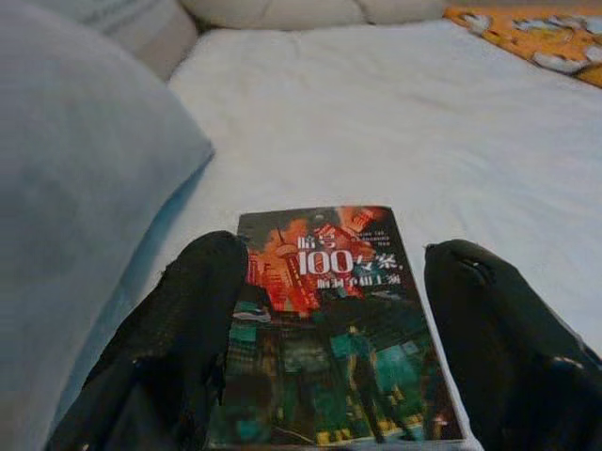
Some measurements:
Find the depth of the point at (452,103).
581 millimetres
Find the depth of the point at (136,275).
288 millimetres
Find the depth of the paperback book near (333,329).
249 millimetres
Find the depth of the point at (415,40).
872 millimetres
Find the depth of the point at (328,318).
256 millimetres
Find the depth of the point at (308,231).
324 millimetres
